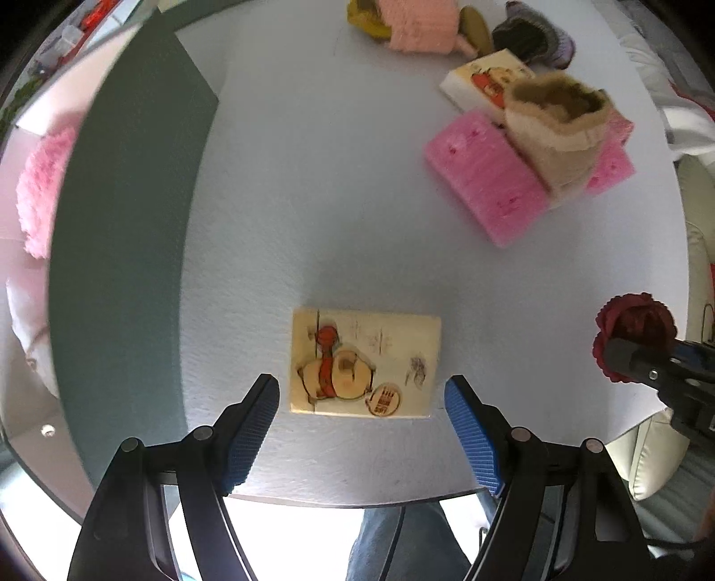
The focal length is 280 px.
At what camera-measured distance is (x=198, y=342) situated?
5.43 inches

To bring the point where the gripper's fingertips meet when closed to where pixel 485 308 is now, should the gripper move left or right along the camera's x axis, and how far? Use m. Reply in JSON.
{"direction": "right", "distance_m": 0.069}

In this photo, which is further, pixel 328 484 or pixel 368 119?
pixel 328 484

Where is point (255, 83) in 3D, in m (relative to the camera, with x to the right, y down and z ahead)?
(-0.065, -0.138, 0.120)

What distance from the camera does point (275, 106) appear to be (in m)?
0.123

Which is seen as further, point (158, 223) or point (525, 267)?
point (525, 267)

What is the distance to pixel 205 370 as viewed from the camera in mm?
140

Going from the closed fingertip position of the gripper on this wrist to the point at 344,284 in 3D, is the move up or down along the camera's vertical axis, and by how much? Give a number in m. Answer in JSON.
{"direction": "up", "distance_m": 0.045}

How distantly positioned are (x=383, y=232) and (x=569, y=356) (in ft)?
0.494

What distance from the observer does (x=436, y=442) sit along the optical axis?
5.96 inches

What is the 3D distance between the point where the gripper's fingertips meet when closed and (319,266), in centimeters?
5.8

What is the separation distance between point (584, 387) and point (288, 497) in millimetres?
232

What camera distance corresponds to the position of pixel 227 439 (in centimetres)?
6.6

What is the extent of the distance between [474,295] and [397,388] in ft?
0.211

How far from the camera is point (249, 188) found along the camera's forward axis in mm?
129

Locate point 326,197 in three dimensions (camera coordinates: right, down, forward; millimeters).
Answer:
(-17, -55, 131)

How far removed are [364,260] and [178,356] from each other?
125 millimetres

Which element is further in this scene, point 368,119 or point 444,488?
point 444,488

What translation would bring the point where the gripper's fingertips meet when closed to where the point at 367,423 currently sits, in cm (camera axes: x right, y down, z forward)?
(0.5, 3.3, 1.8)

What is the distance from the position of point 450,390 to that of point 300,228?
0.335 ft

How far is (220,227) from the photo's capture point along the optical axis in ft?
0.430

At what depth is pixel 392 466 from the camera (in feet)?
0.502

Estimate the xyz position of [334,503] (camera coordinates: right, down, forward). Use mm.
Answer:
(-18, 139, 158)

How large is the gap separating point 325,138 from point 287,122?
2.5 cm

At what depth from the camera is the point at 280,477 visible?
0.153m
